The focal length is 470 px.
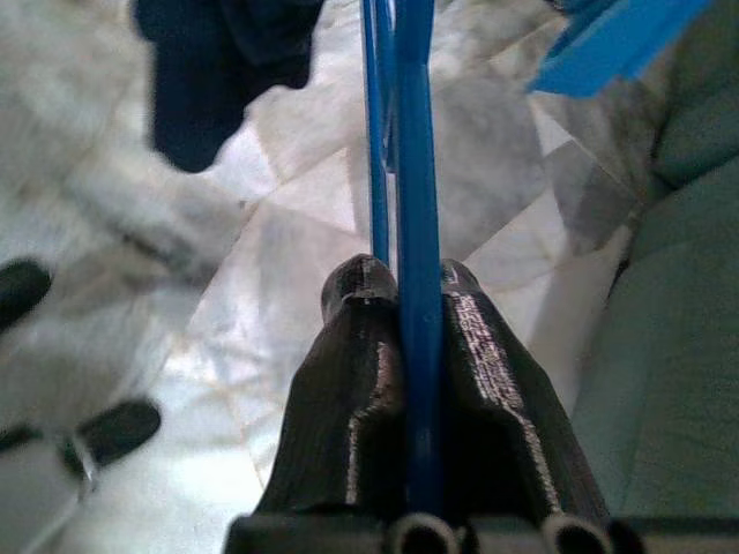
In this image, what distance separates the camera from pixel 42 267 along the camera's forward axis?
629 millimetres

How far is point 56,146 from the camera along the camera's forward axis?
0.677 m

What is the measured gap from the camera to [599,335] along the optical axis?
0.830 m

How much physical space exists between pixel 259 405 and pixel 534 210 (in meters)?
0.618

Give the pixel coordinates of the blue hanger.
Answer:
[412,173]

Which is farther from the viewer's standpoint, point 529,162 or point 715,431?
point 529,162

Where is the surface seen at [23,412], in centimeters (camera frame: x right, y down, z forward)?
(-43.8, 18.1, 59.8)

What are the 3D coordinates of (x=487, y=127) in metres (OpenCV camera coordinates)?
(0.236, -0.282, 0.926)

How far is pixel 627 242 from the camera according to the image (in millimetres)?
951

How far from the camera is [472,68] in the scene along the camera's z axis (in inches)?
37.33

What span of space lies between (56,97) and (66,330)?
346 mm

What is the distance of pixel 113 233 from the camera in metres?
0.672

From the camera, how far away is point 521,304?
33.87 inches

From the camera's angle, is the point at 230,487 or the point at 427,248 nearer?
the point at 427,248

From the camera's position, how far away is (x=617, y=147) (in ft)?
3.313

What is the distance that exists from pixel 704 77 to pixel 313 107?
77.8 cm

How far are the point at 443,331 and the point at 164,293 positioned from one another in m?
0.678

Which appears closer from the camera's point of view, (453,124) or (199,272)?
(199,272)
